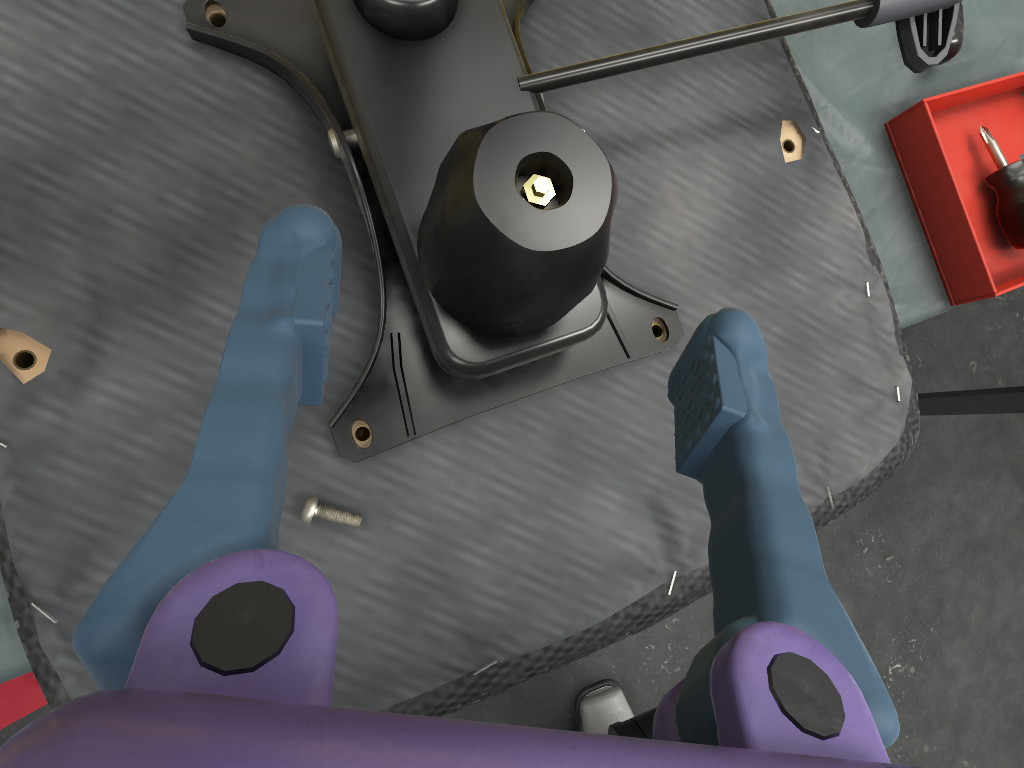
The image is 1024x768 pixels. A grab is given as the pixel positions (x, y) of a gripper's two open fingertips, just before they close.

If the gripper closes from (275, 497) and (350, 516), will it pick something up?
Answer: No

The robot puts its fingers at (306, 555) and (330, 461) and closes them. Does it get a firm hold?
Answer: Yes

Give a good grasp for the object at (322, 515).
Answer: [[321, 477], [329, 545]]

